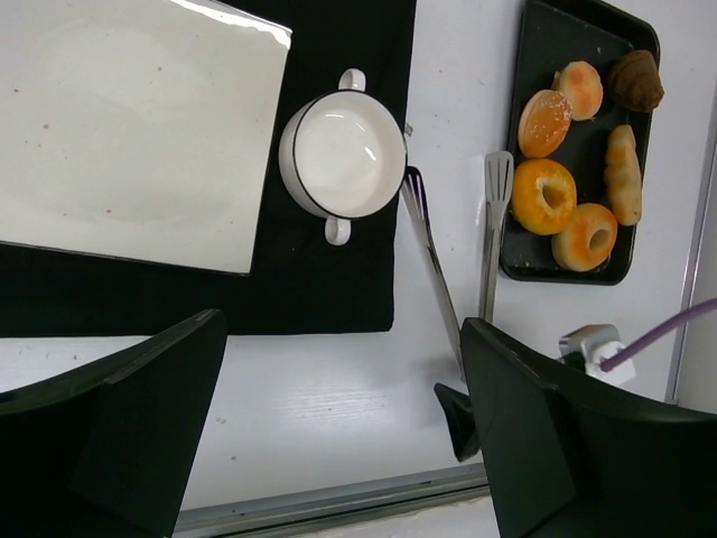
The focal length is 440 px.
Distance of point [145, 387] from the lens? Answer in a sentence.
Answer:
In camera coordinates, point [145, 387] has a depth of 0.091 meters.
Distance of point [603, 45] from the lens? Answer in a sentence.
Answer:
In camera coordinates, point [603, 45] has a depth of 0.559 meters.
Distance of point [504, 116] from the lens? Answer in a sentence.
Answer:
In camera coordinates, point [504, 116] has a depth of 0.506 meters.
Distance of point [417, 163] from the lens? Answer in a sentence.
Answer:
In camera coordinates, point [417, 163] has a depth of 0.463 meters.
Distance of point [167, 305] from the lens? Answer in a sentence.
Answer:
In camera coordinates, point [167, 305] has a depth of 0.361 meters.
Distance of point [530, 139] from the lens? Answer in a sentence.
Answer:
In camera coordinates, point [530, 139] has a depth of 0.482 meters.
